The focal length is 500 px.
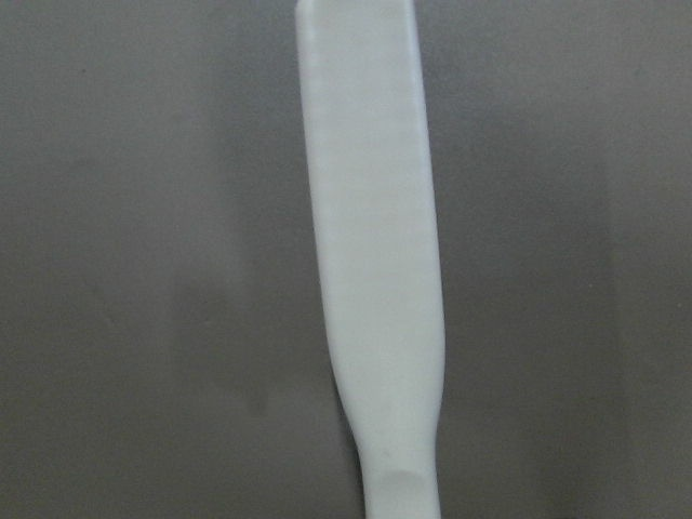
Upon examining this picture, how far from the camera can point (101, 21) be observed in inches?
8.77

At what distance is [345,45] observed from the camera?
204 millimetres

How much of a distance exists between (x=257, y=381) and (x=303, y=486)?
0.166 ft

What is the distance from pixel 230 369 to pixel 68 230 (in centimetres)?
9.7

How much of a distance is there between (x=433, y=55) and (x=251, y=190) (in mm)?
97

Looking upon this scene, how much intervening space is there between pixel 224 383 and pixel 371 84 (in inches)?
5.65

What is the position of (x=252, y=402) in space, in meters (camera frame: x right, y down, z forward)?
(-0.042, 0.065, 0.223)

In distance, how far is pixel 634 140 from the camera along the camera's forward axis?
0.683 feet

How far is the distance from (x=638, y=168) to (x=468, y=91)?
3.06 inches

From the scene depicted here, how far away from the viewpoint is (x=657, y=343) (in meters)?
0.210

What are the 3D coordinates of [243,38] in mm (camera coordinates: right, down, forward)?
(-45, -96, 219)

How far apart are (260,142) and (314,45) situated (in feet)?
0.151

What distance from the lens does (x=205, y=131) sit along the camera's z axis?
22.1 centimetres

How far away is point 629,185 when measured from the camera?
0.209 m

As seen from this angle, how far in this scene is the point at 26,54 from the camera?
226mm

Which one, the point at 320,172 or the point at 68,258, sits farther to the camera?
the point at 68,258

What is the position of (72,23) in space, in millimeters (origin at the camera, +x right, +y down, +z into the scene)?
(-123, -106, 224)

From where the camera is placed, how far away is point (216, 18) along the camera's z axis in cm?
21.9

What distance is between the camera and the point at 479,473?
0.708ft
